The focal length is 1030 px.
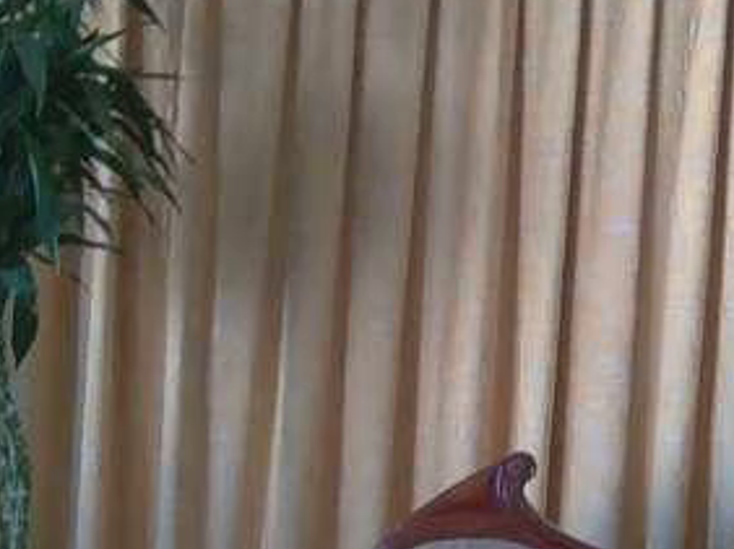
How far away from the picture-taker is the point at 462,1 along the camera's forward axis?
2.518 meters

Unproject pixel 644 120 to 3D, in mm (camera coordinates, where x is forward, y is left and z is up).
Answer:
(2411, -655, 363)

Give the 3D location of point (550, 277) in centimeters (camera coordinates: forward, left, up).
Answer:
(242.0, -43.7, -0.6)

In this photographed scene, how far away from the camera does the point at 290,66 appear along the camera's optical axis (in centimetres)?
257.5

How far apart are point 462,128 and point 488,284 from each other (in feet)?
1.237

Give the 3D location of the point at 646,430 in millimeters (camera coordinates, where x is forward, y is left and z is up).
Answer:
(2361, -665, -369)

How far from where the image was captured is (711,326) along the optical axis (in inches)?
92.83

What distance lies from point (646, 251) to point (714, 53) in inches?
19.38

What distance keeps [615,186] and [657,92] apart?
9.60 inches

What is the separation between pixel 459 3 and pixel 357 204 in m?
0.533

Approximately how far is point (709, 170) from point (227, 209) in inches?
45.36

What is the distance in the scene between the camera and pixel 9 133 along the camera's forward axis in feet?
6.140

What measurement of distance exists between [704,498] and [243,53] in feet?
5.033

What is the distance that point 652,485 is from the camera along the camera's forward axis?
2349 mm

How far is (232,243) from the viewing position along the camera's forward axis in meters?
2.567

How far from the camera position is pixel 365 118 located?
2538mm

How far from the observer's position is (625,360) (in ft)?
7.765

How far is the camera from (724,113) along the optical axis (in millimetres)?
2386
